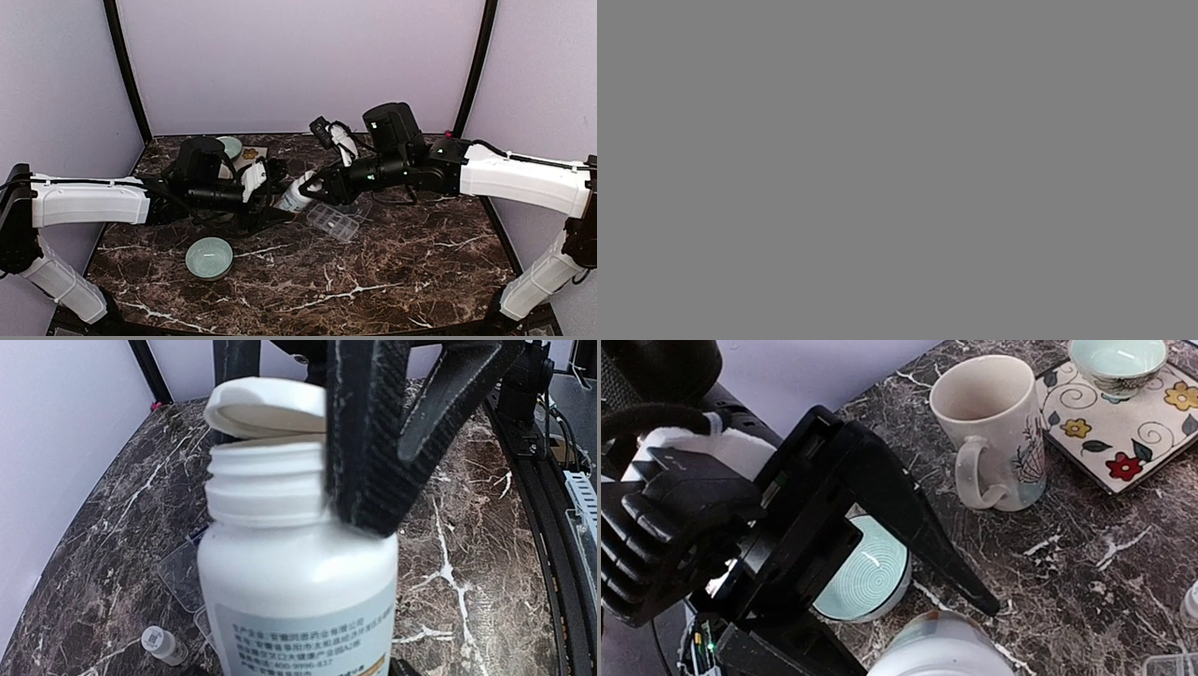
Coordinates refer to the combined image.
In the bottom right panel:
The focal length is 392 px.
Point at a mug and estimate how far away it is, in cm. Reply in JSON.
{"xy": [989, 426], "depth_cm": 29.3}
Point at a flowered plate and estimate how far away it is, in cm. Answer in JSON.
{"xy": [1155, 426], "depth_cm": 38.4}
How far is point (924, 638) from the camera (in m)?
0.11
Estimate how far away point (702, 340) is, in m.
0.13
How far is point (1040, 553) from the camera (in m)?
0.37
